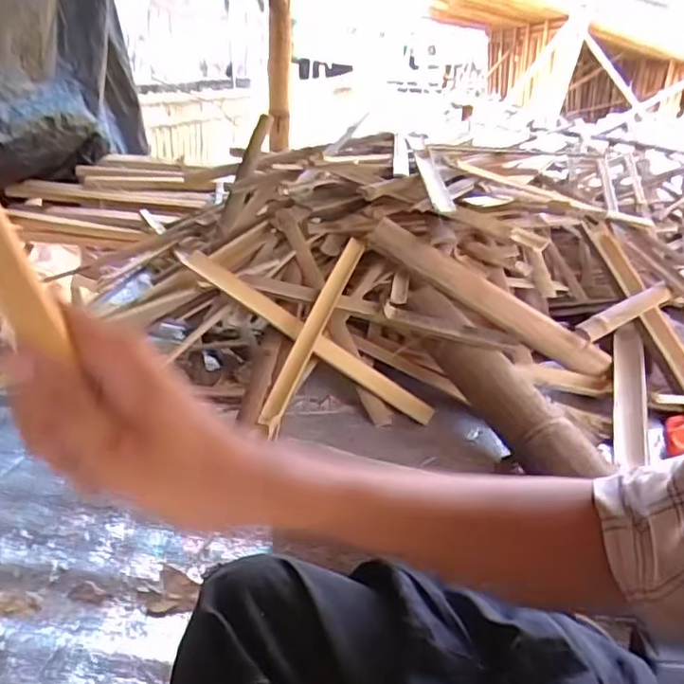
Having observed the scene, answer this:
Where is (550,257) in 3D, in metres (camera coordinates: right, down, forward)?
(0.448, -0.182, 1.330)

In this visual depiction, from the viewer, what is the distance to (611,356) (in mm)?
1130

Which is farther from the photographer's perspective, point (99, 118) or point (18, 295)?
point (99, 118)

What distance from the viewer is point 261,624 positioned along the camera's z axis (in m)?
0.487

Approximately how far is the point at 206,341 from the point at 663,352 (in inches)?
34.57

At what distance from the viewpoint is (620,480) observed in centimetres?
39.3

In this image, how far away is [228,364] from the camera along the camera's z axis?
1.209m

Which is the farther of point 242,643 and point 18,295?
point 242,643

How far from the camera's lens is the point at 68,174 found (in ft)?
6.395

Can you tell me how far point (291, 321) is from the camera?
1085mm

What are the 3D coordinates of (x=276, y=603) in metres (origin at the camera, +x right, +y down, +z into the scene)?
(-0.053, 0.211, 0.500)

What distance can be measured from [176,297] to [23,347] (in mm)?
934

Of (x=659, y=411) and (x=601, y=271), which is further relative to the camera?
(x=601, y=271)

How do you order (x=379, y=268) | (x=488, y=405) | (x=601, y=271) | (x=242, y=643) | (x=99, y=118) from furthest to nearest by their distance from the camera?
(x=99, y=118), (x=601, y=271), (x=379, y=268), (x=488, y=405), (x=242, y=643)

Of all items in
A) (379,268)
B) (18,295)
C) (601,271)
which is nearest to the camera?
(18,295)

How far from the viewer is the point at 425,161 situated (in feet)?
4.149

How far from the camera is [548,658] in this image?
0.450 metres

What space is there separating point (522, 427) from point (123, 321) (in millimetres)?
763

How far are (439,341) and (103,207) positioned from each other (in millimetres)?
1217

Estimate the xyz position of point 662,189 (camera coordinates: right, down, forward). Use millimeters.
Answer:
(785, -375, 1518)

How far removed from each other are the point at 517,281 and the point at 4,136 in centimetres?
136.4

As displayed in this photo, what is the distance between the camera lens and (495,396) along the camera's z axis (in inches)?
36.31

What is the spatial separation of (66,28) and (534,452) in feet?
5.571
